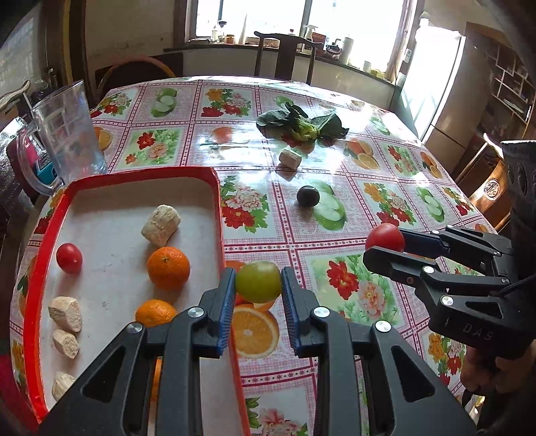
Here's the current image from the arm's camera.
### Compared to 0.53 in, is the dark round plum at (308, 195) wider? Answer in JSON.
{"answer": true}

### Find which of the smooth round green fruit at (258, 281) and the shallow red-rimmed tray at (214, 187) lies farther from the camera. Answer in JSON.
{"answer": "shallow red-rimmed tray"}

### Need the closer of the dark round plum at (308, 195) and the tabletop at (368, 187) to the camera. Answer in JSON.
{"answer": "dark round plum"}

